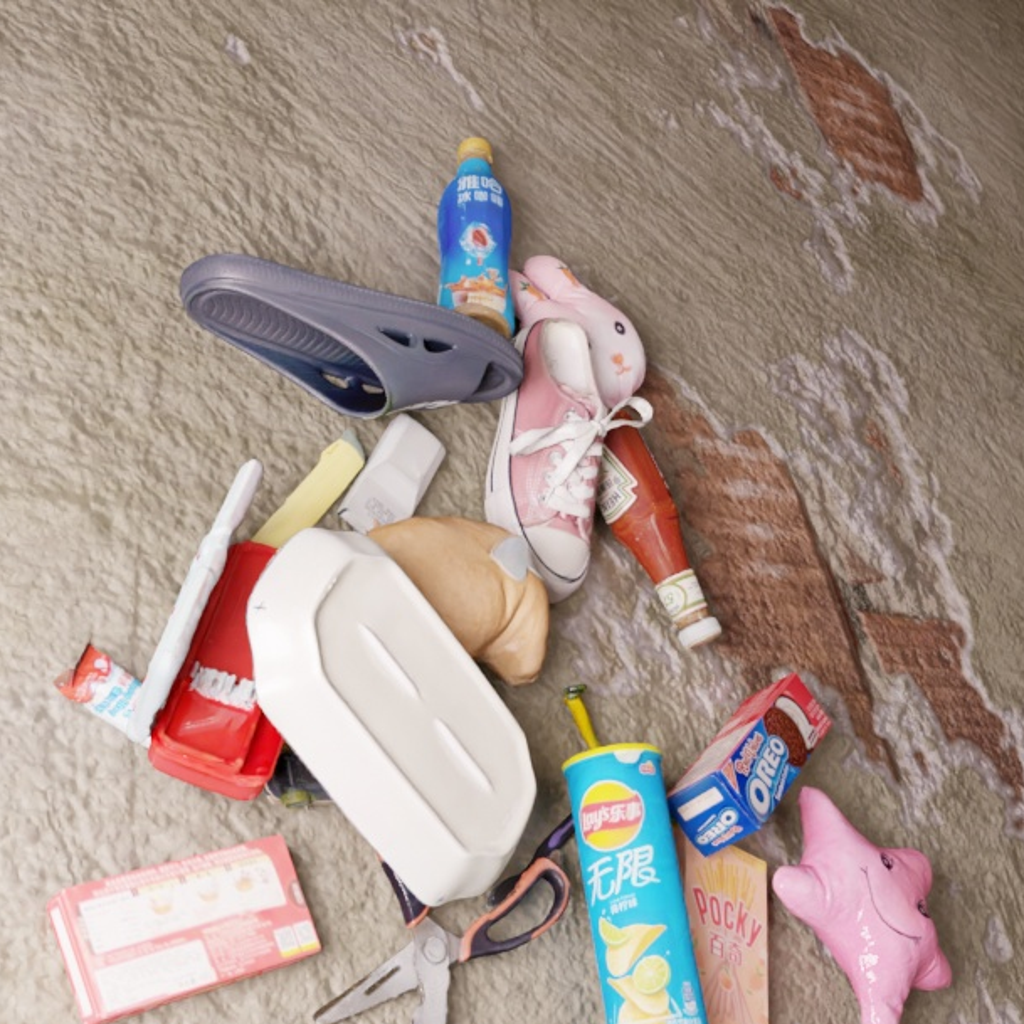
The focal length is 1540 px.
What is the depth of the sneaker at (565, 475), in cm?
121.1
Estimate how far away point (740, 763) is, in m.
1.169
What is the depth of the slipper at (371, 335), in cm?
113.0
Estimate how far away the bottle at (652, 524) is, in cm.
127.4
